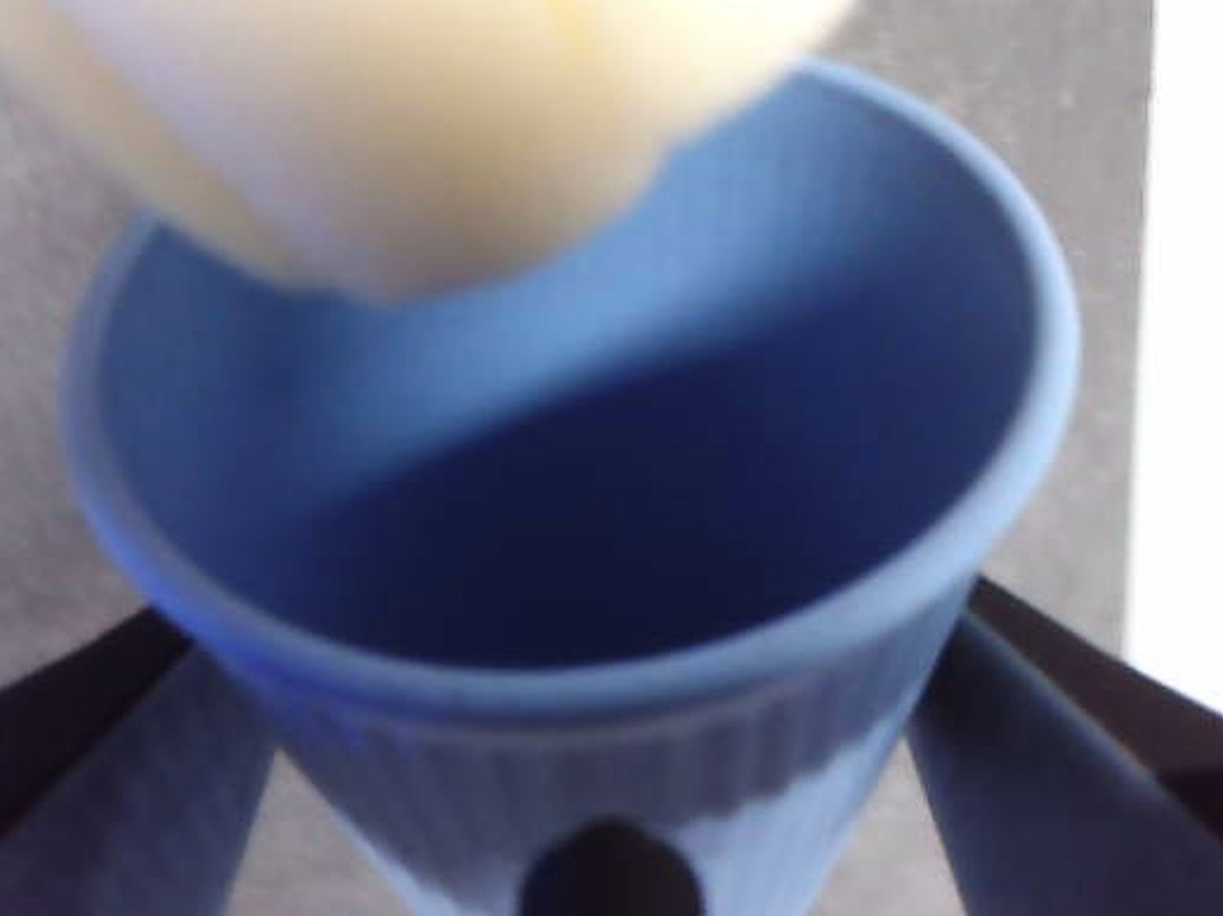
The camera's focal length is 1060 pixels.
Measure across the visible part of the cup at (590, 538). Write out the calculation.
Physical span: about 5.9 cm
Endpoints: (195, 635), (1064, 424)
Span in pixels = sqrt((1064 - 195)^2 + (635 - 424)^2) = 894 px
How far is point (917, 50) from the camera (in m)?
0.42
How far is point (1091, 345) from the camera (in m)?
0.63
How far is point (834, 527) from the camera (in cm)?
12.7
